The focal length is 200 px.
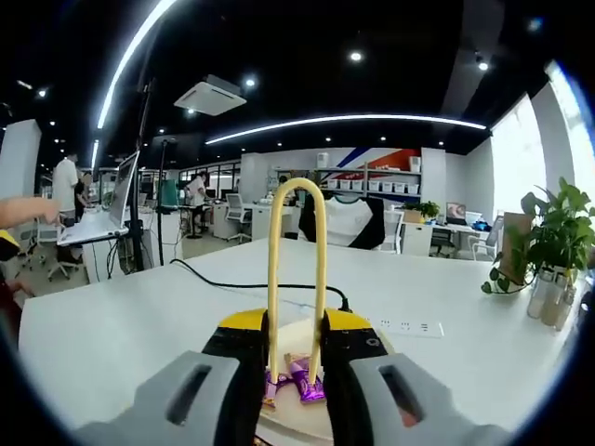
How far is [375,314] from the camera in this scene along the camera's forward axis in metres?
0.34

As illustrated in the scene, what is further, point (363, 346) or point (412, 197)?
point (412, 197)

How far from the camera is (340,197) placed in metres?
1.07

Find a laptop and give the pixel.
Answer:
(104, 218)

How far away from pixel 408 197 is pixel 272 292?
4.83m

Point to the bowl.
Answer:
(302, 417)

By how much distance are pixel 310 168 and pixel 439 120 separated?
3745mm

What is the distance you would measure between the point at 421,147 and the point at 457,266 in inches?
181.28

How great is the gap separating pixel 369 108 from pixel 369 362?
418.3cm

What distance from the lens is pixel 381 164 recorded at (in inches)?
184.15

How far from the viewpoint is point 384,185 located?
169.82 inches

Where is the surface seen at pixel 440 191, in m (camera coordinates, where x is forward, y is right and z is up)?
(3.694, 3.456, 0.713)

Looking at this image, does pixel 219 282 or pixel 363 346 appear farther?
pixel 219 282

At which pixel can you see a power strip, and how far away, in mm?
[409,326], 285 mm

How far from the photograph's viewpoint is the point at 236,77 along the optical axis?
92.70 inches

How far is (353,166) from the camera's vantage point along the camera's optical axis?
16.575 feet

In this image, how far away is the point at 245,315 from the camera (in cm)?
9.2

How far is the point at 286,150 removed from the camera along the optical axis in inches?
224.20

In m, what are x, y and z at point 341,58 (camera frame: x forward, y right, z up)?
(1.901, 0.626, 2.228)

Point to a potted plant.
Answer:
(550, 243)

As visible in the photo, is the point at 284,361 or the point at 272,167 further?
the point at 272,167
